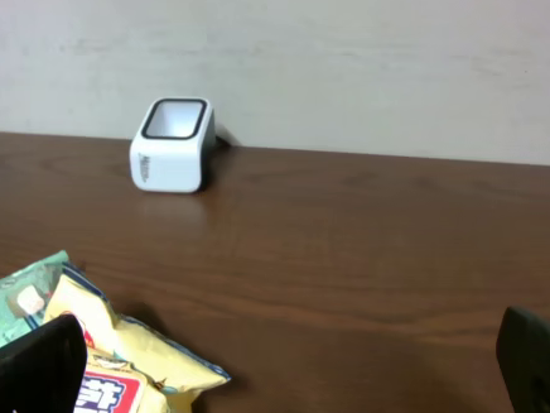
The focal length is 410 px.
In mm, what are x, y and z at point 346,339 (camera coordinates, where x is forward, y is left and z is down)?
(312, -54, 101)

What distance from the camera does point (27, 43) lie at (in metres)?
0.613

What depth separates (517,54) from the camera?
1.599 feet

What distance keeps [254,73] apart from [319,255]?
29.2cm

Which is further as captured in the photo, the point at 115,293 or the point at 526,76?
the point at 526,76

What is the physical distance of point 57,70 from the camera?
2.046ft

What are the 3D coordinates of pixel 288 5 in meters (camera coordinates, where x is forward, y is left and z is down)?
(0.509, -0.017, -0.252)

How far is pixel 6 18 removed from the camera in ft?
1.965

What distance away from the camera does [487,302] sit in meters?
0.340

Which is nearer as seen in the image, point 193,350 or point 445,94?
point 193,350

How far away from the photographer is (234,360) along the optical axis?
0.297m

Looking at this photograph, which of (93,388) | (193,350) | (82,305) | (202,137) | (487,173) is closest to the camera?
(93,388)

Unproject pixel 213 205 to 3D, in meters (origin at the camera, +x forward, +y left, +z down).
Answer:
(0.479, 0.071, -0.002)

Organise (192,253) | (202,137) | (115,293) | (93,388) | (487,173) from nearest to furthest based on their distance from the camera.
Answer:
1. (93,388)
2. (115,293)
3. (192,253)
4. (202,137)
5. (487,173)

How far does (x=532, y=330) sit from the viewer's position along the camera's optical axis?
83 millimetres

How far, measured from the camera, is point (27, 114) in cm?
67.5

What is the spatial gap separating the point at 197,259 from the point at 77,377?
30.3 cm

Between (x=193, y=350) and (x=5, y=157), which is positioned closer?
(x=193, y=350)

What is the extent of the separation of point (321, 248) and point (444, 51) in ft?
0.990

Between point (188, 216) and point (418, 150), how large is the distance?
33.2 cm

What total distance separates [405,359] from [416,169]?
31.4 centimetres

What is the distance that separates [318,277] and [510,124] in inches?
14.21

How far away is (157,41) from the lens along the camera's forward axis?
1.862 feet
